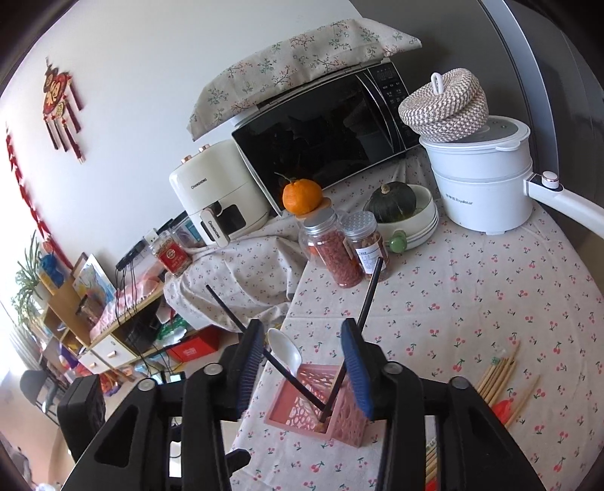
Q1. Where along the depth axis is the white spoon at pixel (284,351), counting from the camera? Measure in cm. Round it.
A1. Looks like 23 centimeters.

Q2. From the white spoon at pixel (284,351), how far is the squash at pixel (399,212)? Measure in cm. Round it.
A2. Roughly 32 centimeters.

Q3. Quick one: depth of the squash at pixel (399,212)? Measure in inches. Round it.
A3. Somewhere near 16 inches.

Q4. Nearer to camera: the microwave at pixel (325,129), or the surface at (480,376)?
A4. The surface at (480,376) is in front.

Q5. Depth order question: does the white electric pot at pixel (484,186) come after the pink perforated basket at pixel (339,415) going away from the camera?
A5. yes

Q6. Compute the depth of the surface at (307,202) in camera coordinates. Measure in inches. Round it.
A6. It's about 17 inches away.

